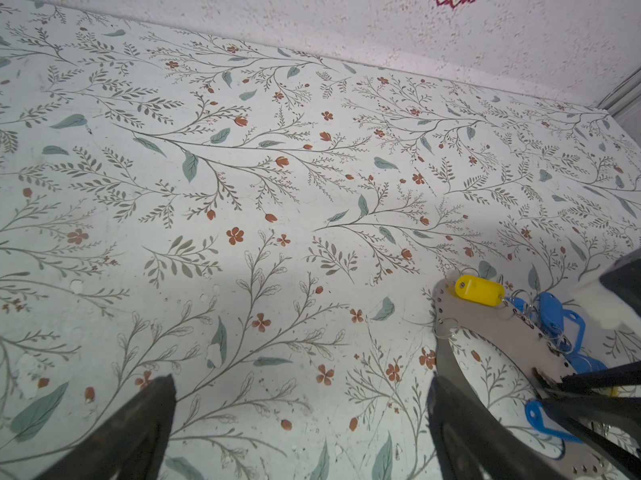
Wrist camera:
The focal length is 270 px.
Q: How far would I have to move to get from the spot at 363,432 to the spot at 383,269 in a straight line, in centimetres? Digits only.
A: 12.9
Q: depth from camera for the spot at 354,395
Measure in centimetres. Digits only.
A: 21.0
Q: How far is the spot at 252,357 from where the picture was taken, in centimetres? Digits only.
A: 20.2
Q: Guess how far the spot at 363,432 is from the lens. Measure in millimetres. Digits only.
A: 200
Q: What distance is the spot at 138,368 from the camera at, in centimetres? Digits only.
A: 17.9
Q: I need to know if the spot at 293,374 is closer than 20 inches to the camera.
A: yes
